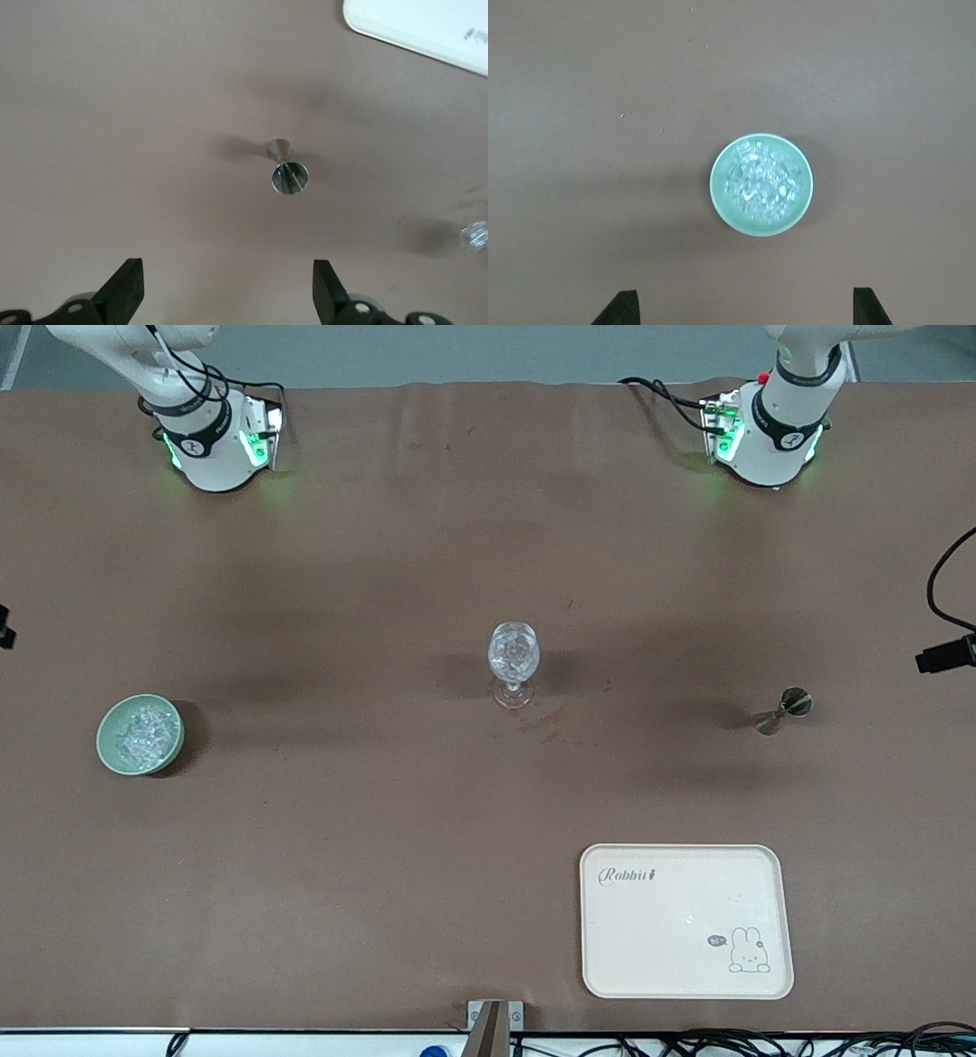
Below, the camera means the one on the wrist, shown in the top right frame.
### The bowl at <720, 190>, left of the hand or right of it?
left

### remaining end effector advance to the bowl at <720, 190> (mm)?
approx. 323 mm

